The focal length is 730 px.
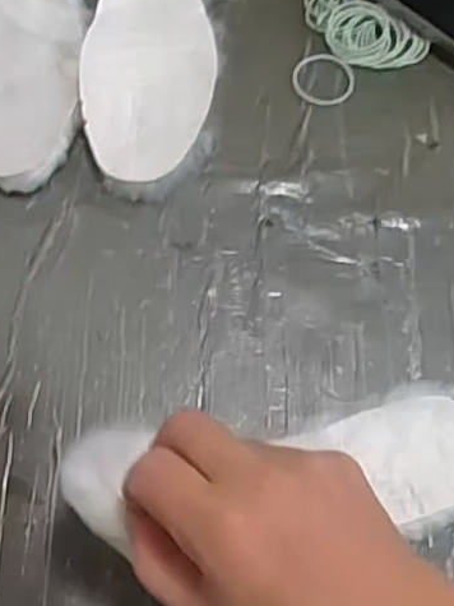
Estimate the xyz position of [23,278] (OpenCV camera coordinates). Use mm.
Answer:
(-132, -16, 467)

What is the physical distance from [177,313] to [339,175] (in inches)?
5.74

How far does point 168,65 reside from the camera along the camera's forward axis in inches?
20.18

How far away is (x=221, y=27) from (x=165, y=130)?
100 mm

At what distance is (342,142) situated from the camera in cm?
51.7

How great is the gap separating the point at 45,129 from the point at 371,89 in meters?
0.228

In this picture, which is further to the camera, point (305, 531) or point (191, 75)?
point (191, 75)

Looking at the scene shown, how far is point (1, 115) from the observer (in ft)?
1.606

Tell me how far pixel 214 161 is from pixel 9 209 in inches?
5.58

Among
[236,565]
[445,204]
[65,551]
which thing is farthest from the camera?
[445,204]

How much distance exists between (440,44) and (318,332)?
22.9 centimetres

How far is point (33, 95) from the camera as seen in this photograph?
0.500 m

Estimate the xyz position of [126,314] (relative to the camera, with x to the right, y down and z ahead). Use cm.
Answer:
(-6.4, 0.8, 46.3)

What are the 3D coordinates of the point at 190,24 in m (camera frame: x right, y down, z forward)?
(-0.027, -0.193, 0.525)

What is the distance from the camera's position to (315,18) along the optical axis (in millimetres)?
548

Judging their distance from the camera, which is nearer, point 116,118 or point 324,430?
point 324,430

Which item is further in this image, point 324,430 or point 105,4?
point 105,4

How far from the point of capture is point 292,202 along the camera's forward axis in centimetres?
49.9

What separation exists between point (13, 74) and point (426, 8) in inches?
11.36

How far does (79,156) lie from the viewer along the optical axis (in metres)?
0.499

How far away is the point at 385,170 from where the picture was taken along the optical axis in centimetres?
51.0

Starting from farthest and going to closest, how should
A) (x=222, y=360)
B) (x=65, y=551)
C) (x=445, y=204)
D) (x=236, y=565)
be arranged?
(x=445, y=204) > (x=222, y=360) > (x=65, y=551) > (x=236, y=565)

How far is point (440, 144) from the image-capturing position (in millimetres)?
520
